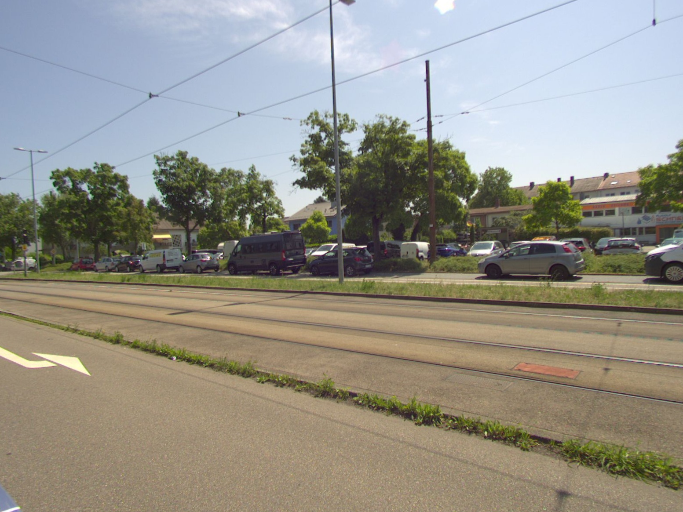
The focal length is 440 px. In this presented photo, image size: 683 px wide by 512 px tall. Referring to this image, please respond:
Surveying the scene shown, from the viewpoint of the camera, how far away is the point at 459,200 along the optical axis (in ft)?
163

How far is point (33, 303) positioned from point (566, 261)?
836 inches

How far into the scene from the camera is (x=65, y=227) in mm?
50602

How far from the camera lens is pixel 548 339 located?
23.2 feet

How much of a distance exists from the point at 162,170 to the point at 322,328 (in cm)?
3253

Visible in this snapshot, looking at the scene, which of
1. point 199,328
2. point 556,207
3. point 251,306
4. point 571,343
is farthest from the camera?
point 556,207

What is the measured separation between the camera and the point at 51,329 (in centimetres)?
1029

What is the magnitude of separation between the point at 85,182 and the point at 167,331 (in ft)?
156

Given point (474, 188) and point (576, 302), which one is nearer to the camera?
point (576, 302)

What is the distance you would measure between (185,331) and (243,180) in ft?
74.4

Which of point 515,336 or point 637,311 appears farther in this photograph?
point 637,311

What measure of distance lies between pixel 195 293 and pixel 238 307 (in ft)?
17.8

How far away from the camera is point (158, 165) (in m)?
36.1

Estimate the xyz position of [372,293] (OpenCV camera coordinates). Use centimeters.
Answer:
(94, 111, 1333)

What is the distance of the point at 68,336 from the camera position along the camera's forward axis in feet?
30.2

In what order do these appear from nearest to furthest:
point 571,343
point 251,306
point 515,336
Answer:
point 571,343 → point 515,336 → point 251,306

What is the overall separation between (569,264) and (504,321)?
957 centimetres

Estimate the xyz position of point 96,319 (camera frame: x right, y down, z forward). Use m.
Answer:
(-6.84, 1.72, 11.99)

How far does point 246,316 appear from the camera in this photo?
11.1m

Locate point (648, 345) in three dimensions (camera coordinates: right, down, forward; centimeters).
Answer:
(445, 127, 658)

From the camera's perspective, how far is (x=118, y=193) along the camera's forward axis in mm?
53352

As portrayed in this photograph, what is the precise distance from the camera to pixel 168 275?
119 feet

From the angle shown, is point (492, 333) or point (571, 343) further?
point (492, 333)
